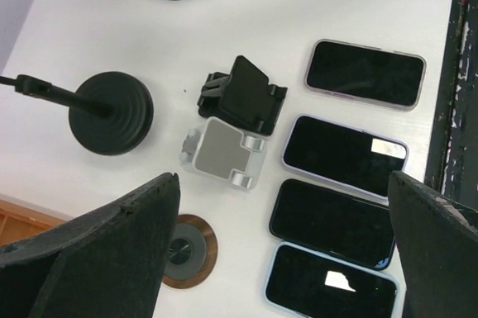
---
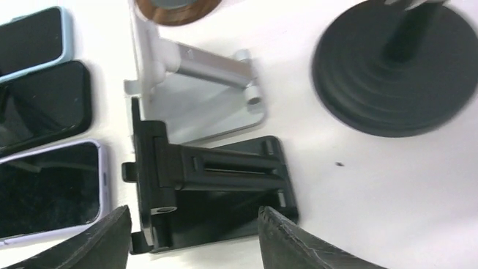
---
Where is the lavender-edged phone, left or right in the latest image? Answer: left
